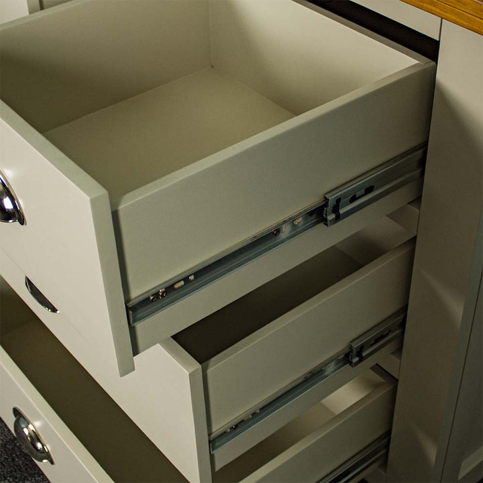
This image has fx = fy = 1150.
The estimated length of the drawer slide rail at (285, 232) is 0.35 meters.
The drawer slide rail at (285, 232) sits 1.21 meters from the camera.
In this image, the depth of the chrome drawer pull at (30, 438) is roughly 1.62 meters.
